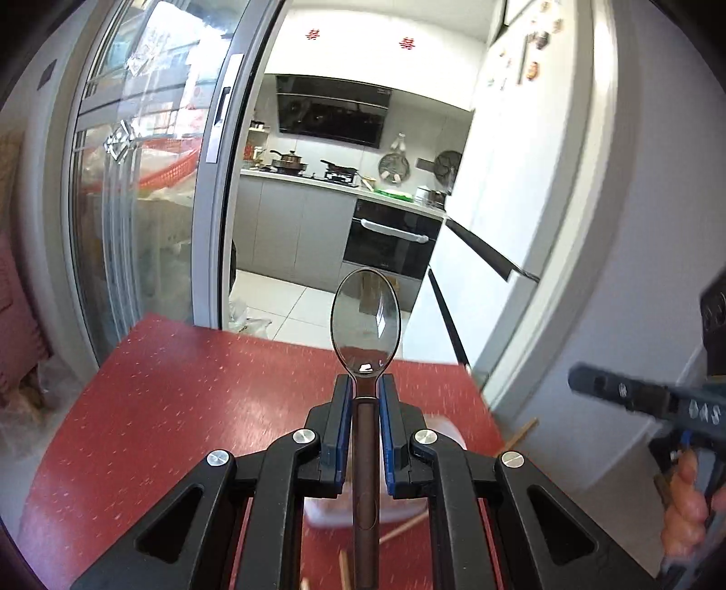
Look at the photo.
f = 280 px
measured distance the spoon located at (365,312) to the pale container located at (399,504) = 26.1 centimeters
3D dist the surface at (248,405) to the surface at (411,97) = 213.3 centimeters
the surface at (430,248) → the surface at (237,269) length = 147.6 centimeters
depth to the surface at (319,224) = 185.5 centimeters
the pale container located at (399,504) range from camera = 26.3 centimeters
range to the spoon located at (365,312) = 13.1 centimeters
